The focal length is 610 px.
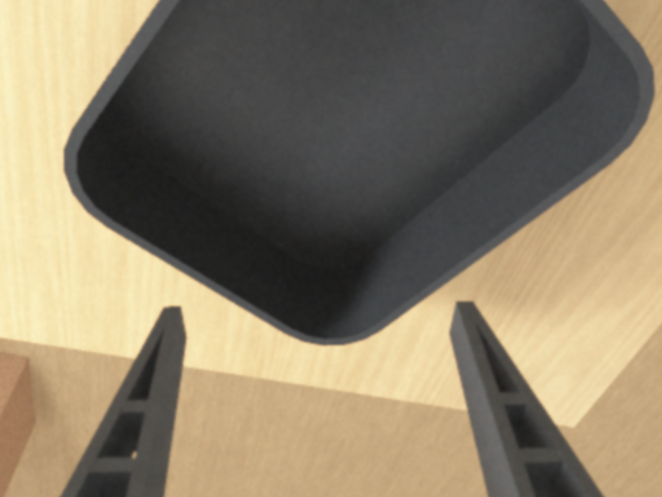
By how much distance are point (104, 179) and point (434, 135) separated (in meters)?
0.124

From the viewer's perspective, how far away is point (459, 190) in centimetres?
24.7

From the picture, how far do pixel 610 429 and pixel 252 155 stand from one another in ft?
5.496

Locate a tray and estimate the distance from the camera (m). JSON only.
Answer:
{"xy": [354, 127], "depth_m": 0.235}

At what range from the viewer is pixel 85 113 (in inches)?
7.22

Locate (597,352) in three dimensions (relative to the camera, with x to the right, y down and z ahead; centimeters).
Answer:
(13.7, 5.4, 32.1)

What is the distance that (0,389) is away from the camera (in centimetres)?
136.3

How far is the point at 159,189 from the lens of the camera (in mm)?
238

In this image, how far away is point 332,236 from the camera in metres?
0.268

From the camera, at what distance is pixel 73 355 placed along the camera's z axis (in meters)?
1.450

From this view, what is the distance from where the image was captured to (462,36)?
214mm

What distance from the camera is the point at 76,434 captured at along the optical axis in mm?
1652

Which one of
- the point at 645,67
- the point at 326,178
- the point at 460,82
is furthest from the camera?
the point at 326,178

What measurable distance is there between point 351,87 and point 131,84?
0.080 meters

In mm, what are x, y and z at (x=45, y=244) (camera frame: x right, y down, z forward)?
(-129, -2, 274)

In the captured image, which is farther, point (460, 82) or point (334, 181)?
point (334, 181)

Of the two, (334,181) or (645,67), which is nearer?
(645,67)

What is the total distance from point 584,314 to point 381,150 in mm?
139
